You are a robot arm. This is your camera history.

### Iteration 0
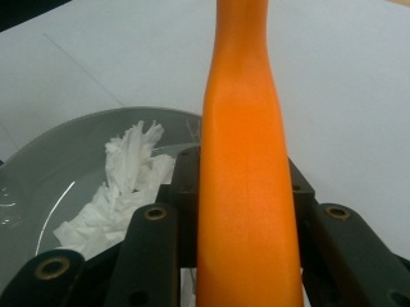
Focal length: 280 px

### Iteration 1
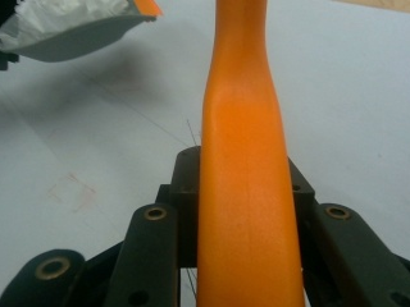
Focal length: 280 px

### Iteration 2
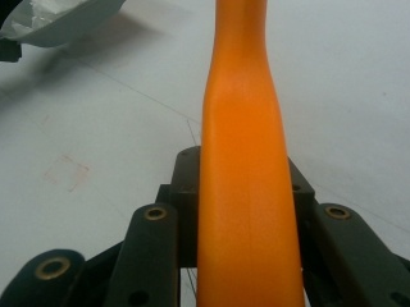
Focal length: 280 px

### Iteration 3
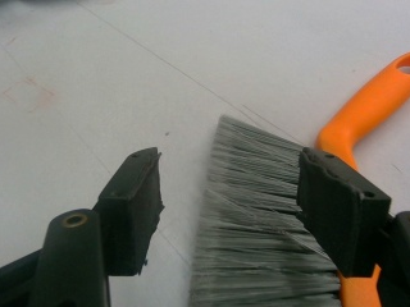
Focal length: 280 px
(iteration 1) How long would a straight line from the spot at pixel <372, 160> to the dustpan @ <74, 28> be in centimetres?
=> 26 cm
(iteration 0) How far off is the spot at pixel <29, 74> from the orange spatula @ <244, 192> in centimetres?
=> 31 cm
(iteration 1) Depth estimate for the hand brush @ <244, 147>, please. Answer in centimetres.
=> 8 cm
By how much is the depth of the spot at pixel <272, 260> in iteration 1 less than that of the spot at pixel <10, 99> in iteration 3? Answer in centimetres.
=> 16 cm
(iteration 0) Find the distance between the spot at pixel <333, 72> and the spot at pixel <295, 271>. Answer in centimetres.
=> 23 cm
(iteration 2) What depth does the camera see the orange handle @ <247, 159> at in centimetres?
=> 8 cm
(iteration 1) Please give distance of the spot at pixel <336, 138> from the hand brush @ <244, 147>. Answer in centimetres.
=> 18 cm
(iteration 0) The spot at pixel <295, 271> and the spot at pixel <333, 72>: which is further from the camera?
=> the spot at pixel <333, 72>
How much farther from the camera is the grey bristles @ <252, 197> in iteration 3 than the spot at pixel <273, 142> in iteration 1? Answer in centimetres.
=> 8 cm
